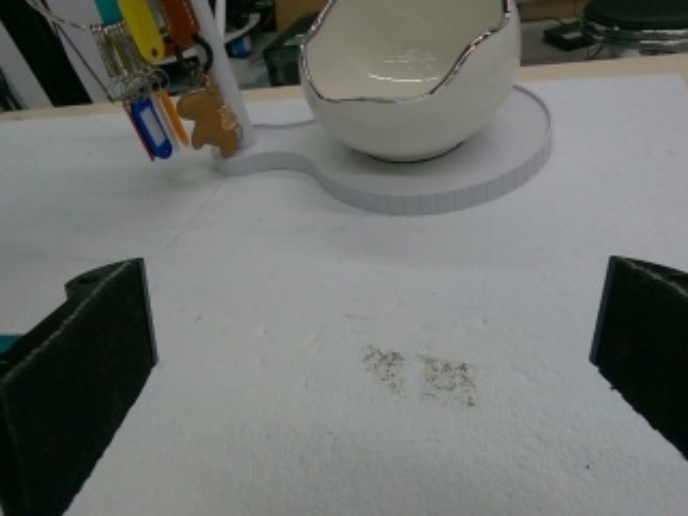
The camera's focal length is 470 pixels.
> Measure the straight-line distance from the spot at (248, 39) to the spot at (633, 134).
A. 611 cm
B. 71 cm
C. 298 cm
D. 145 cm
C
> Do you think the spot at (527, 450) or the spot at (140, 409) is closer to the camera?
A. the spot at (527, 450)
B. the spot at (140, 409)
A
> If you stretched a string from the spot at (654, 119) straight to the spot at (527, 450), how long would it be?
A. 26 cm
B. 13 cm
A
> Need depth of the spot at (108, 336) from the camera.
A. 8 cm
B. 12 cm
A
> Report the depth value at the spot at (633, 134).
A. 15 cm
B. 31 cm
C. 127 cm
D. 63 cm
B
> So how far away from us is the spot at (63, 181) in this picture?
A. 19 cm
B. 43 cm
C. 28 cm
B
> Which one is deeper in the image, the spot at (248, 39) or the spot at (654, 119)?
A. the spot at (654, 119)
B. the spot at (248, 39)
B
